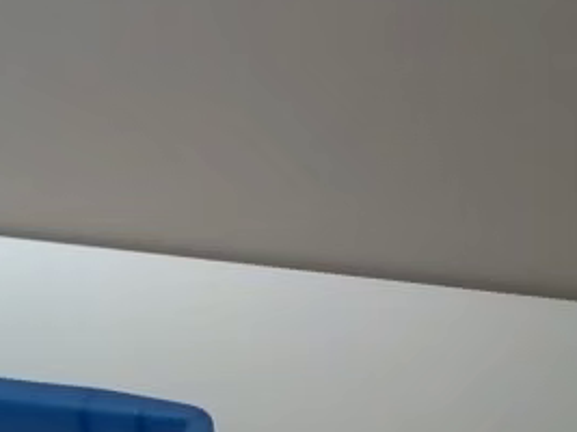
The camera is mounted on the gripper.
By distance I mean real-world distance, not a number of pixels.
Distance between the spot at (333,225) and the spot at (524,392) please
A rough figure will do. Tell me briefly.

Roughly 19 cm in a straight line.

the depth at the spot at (305,314)? A rough figure will do. Tell me briefly.

Somewhere near 54 cm.

How much is the distance from the spot at (359,70) to the spot at (247,389)? A rough figure will do. Tell me briefly.

Roughly 21 cm in a straight line.

What is the distance between the camera and the spot at (305,158)? A rough figure will do. Tell me briefly.

That's 58 cm.

When you look at this picture and think about how far things are from the camera, which would you say is nearer, the spot at (96,48) or the spot at (524,392)? Tell me briefly.

The spot at (524,392) is closer.

how about the spot at (333,225), is it farther than 130 cm from the camera
Yes or no?

No.

Which of the spot at (359,70) and the spot at (247,389) is the camera farther from? Tell me briefly.

The spot at (359,70) is more distant.

